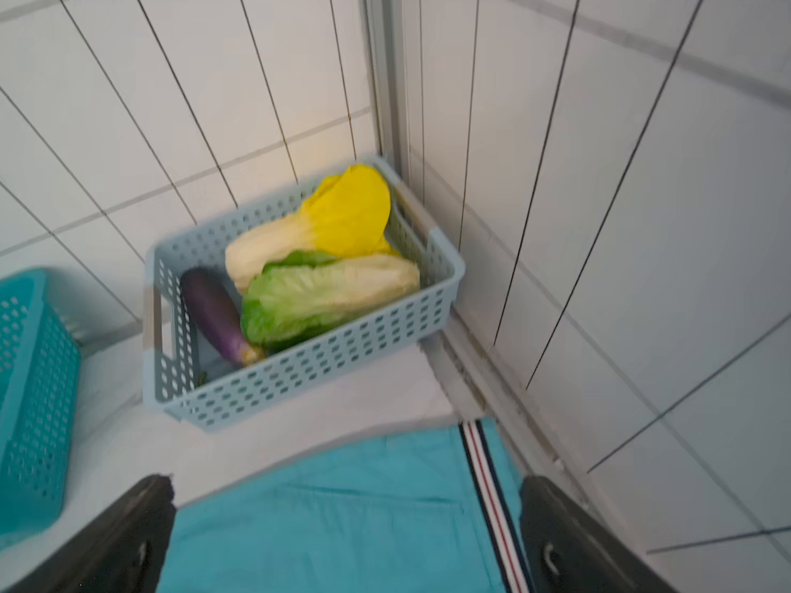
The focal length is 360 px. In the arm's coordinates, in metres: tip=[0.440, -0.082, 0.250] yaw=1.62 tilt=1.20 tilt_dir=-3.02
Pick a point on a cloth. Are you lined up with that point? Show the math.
Cloth: pixel (379, 525)
Going straight down, the gripper lands at: (406, 587)
Gap right in the image ≈ -0.019 m
Gap up in the image ≈ 0.038 m
Image right, in the arm's axes = (cos(yaw), sin(yaw)) = (cos(1.62), sin(1.62)) = (-0.049, 0.999)
Image up, in the arm's axes = (-sin(yaw), cos(yaw)) = (-0.999, -0.049)
Move = gap right · image right + gap up · image up = -0.019 · (-0.049, 0.999) + 0.038 · (-0.999, -0.049) = (-0.037, -0.021) m
Target = tip + move = (0.440, -0.082) + (-0.037, -0.021) = (0.403, -0.103) m
Distance to move = √((-0.037)² + (-0.021)²) = 0.043 m
Lined up (within 0.02 m)? 0.043 ≥ 0.02, so no
